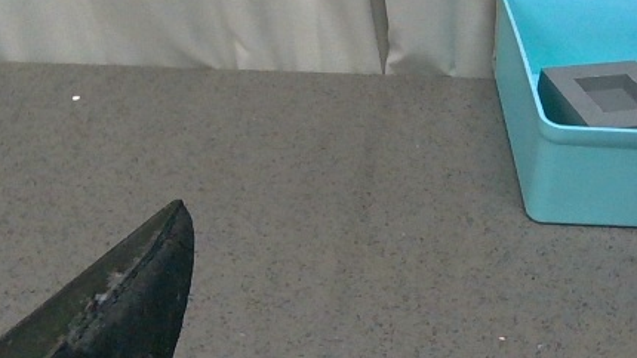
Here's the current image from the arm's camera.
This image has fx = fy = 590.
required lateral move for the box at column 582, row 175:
Right.
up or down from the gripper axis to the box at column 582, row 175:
Down.
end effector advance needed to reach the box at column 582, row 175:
10.5 inches.
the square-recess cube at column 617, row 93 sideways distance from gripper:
7.5 inches right.
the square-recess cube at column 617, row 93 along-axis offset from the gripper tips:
13.9 inches.
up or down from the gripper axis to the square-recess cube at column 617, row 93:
Down.
